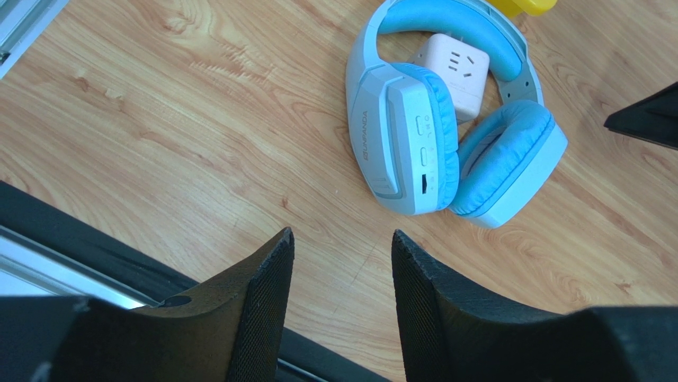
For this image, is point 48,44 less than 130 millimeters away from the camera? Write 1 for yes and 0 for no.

0

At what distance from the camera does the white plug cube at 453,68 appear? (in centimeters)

27.8 centimeters

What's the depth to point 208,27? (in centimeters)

28.4 centimeters

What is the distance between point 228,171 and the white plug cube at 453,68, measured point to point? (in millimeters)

202 millimeters

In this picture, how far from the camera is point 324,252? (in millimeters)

298 millimeters

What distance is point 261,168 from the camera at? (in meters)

0.288 meters

